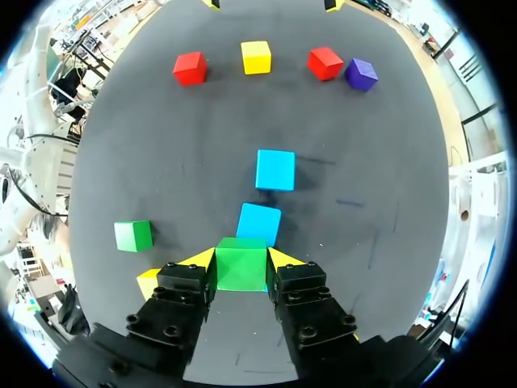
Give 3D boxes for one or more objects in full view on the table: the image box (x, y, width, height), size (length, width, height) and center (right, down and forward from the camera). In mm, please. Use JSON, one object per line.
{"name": "yellow cube", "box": [241, 41, 30, 34], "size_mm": [33, 30, 30], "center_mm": [0, -155, 150]}

